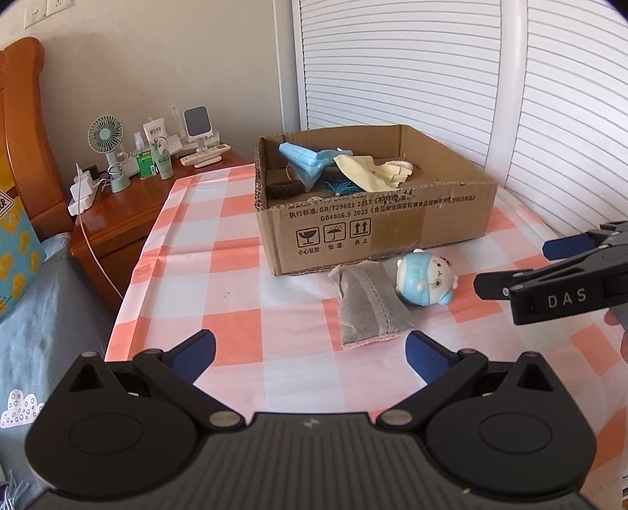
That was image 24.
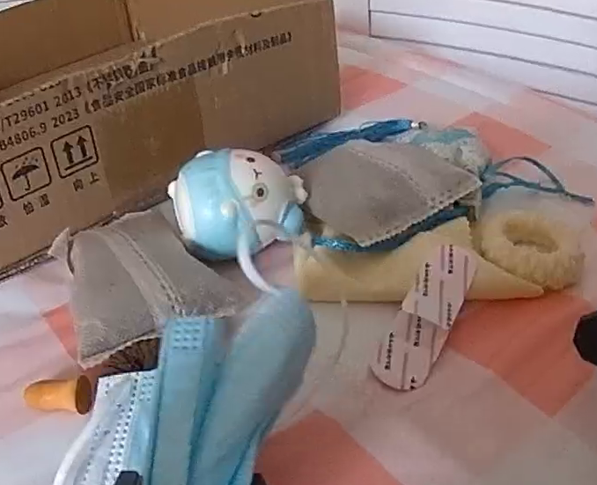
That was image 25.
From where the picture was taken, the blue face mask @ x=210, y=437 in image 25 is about 13.6 cm away.
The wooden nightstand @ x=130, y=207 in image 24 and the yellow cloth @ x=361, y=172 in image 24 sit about 51.2 cm from each other.
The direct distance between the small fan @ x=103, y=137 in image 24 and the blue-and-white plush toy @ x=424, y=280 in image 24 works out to 78.7 cm.
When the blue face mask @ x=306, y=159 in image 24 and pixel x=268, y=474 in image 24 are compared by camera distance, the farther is the blue face mask @ x=306, y=159 in image 24.
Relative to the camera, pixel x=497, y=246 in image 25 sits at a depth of 26.1 cm.
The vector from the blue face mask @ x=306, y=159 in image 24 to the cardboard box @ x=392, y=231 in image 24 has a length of 15.8 cm.
